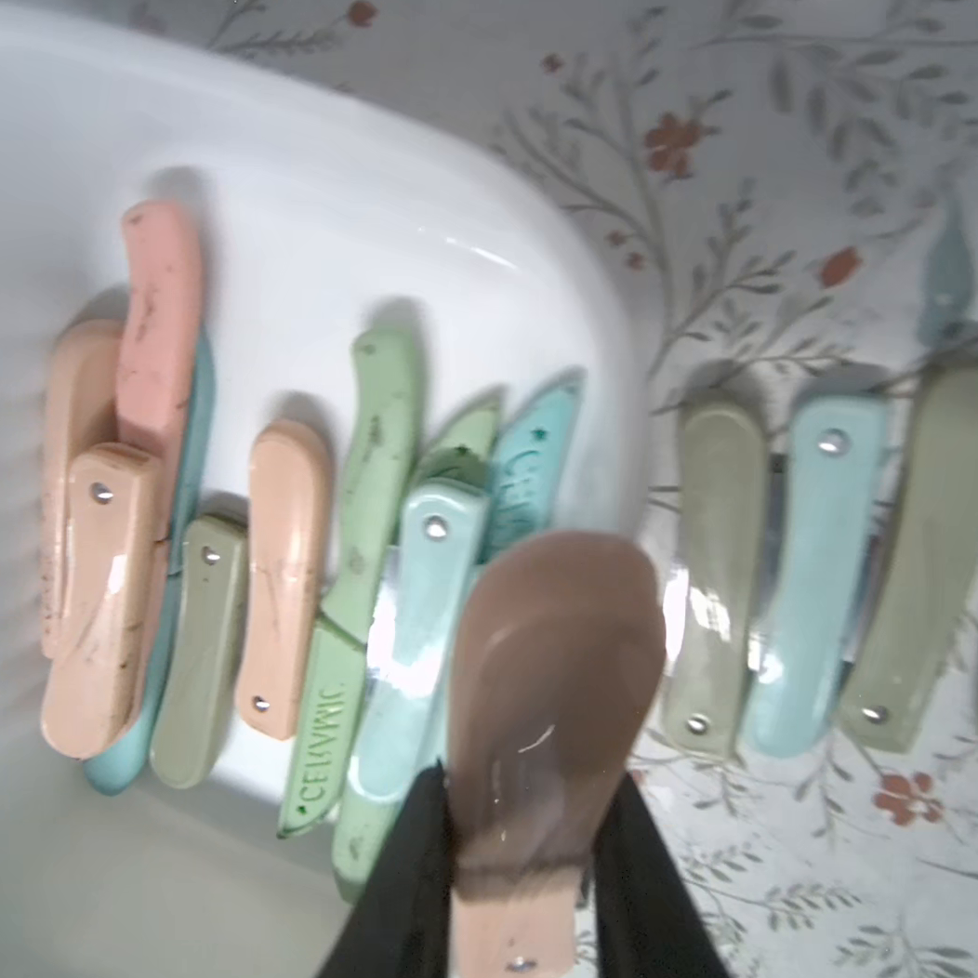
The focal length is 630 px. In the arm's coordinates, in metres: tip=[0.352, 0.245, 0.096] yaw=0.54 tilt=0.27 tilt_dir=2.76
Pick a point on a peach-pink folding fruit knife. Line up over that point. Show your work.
Peach-pink folding fruit knife: at (550, 705)
Where the gripper would land: (535, 806)
Gap right in the picture ≈ 0.004 m
Gap up in the picture ≈ 0.028 m
Picture right, in the arm's axes = (cos(yaw), sin(yaw)) = (cos(0.54), sin(0.54)) = (0.858, 0.514)
Picture up, in the arm's axes = (-sin(yaw), cos(yaw)) = (-0.514, 0.858)
Move = gap right · picture right + gap up · picture up = 0.004 · (0.858, 0.514) + 0.028 · (-0.514, 0.858) = (-0.011, 0.026) m
Target = tip + move = (0.352, 0.245) + (-0.011, 0.026) = (0.341, 0.271) m
Length of the move = √((-0.011)² + 0.026²) = 0.028 m
Lined up already (within 0.02 m)? 0.028 ≥ 0.02, so no
